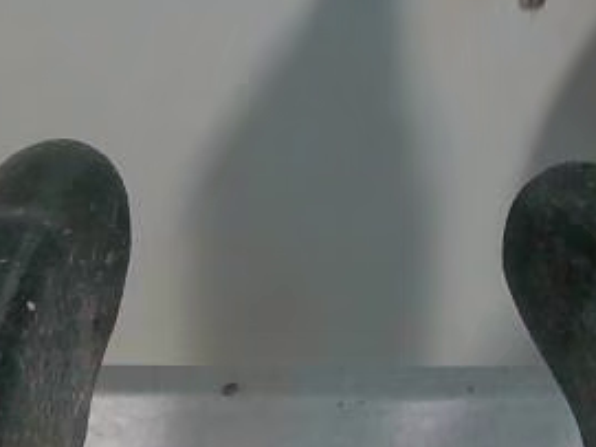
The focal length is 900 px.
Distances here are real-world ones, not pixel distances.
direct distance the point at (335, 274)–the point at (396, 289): 16 mm
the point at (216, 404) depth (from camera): 231 mm
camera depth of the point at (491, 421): 250 mm
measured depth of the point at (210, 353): 222 mm
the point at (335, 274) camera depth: 215 mm
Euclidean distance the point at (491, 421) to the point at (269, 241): 87 mm
